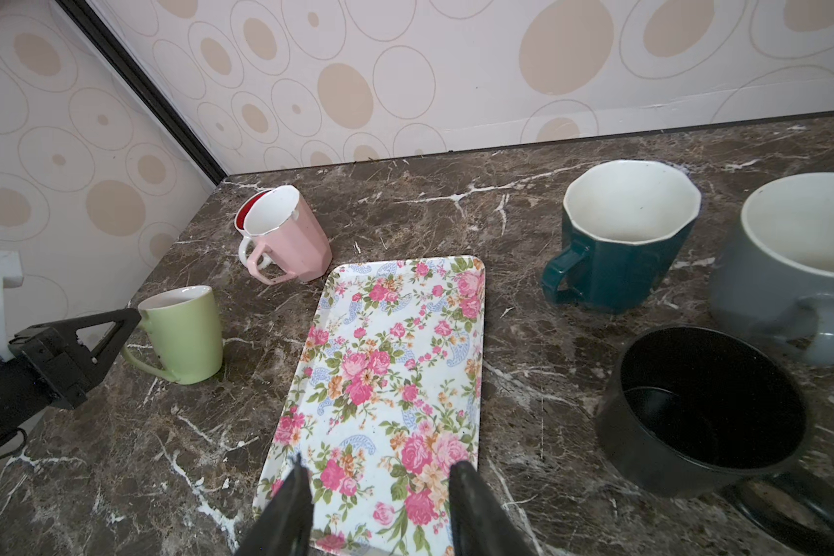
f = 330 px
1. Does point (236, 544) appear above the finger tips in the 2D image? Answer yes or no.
No.
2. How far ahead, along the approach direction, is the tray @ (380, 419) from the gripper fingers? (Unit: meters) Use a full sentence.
Moving straight along its axis, the tool tip reaches the level of the tray @ (380, 419) after 0.187 m.
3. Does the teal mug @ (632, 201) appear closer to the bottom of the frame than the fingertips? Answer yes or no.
No.
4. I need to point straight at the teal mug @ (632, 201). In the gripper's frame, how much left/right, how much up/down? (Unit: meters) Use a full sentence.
In the end effector's frame, pointing the fingers straight at the teal mug @ (632, 201) calls for a shift of 0.202 m to the right and 0.030 m up.
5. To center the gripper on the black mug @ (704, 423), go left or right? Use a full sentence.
Relative to the end effector, the black mug @ (704, 423) falls on the right.
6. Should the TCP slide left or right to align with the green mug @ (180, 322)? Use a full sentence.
Measured against the claw, the green mug @ (180, 322) lies left.
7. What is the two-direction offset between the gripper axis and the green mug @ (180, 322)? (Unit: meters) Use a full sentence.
To line the gripper up with the green mug @ (180, 322) in its own frame, it should move 0.239 m to the left and 0.116 m down.
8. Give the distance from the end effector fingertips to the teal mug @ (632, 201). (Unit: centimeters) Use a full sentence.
Right now, the teal mug @ (632, 201) is 29.1 cm from the gripper tips.
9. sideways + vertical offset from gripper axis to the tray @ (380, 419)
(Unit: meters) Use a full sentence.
The in-plane displacement from the gripper axis to the tray @ (380, 419) amounts to 0.002 m to the left and 0.171 m down.
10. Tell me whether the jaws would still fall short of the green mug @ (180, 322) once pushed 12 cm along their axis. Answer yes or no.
Yes
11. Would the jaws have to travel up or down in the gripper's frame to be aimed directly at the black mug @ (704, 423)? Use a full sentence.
For pointing at the black mug @ (704, 423), the required vertical shift in the gripper's own frame is down.
